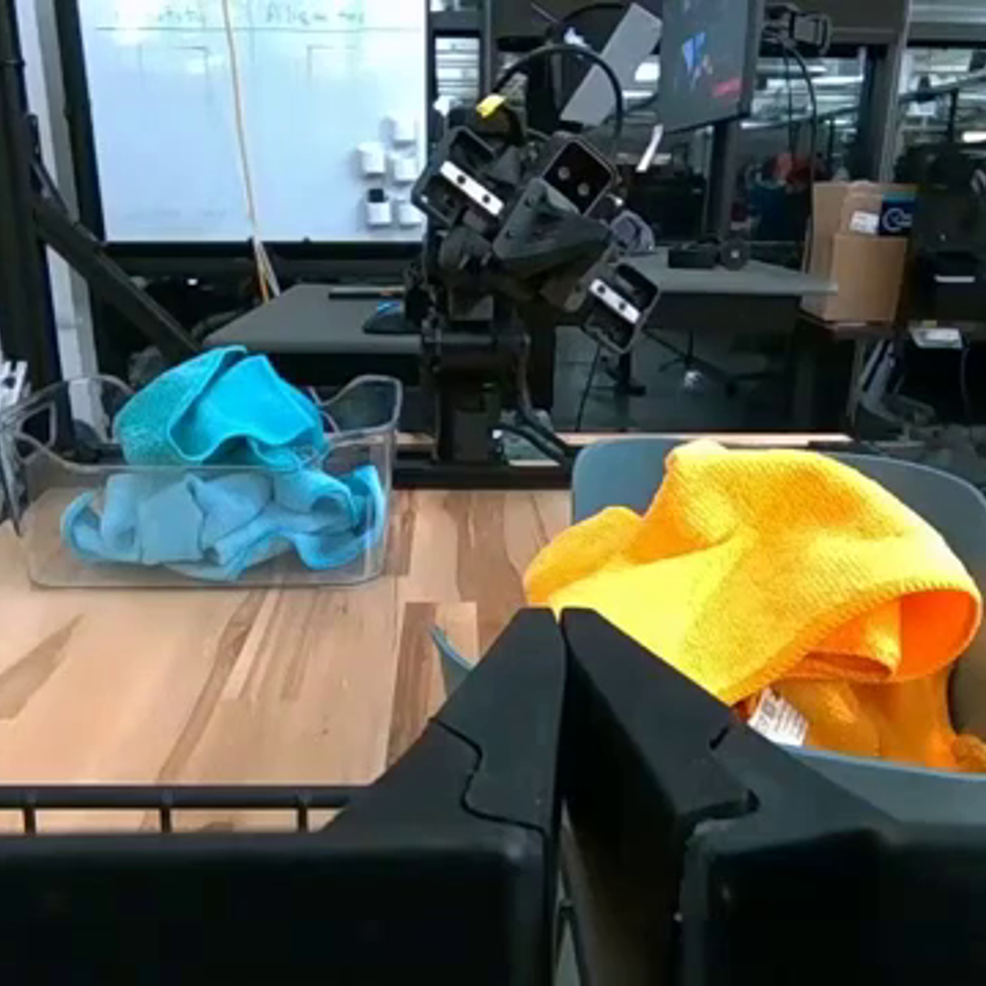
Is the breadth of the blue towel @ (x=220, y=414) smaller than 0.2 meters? Yes.
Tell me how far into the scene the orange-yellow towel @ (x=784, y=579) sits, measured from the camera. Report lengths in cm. 29.5 centimeters or so.
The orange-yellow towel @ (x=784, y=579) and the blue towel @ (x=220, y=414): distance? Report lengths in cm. roughly 38.5 centimeters
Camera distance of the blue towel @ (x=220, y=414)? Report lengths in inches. Close to 22.1 inches.
